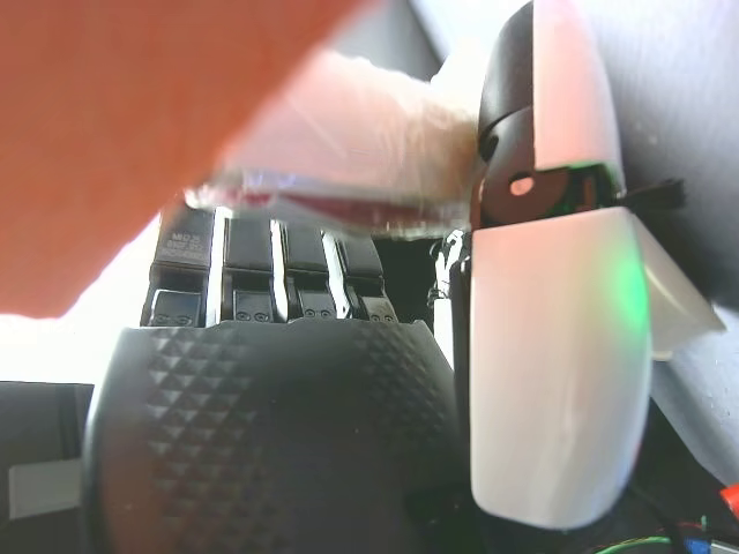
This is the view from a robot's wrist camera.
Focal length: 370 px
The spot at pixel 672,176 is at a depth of 14.7 cm.
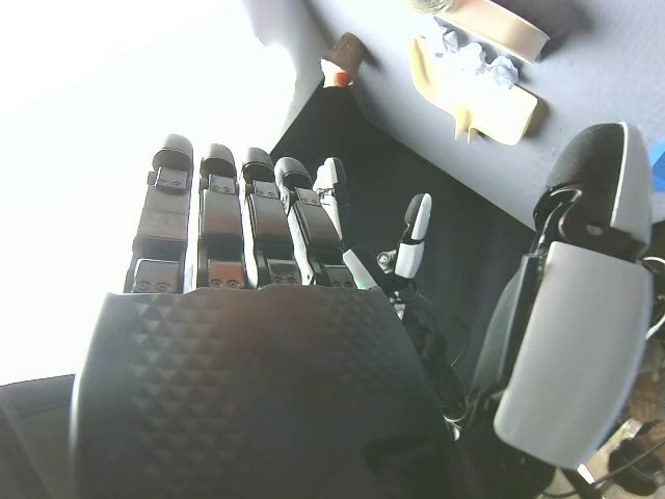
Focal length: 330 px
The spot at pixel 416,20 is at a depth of 39.0 cm.
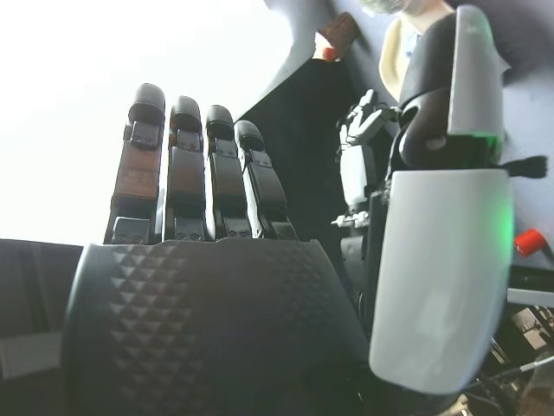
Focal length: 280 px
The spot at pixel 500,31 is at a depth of 21.4 cm.
